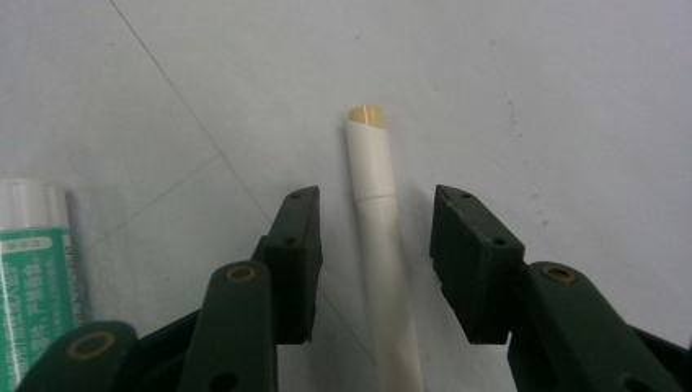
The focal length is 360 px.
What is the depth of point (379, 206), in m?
0.10
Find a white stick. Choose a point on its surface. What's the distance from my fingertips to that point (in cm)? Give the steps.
Where the fingertips would meet: pixel (373, 222), depth ≈ 11.2 cm
White stick: pixel (372, 167), depth ≈ 10.3 cm
Ahead = object depth - fingertip depth = 10.3 - 11.2 = -0.9 cm
Right of the fingertips ≈ -0.1 cm
Down from the fingertips ≈ -1.7 cm
Distance = sqrt(ahead^2 + right^2 + down^2) = sqrt((-0.9)^2 + (-0.1)^2 + (-1.7)^2) = 1.9 cm
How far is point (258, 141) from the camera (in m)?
0.12
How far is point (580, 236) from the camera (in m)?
0.11
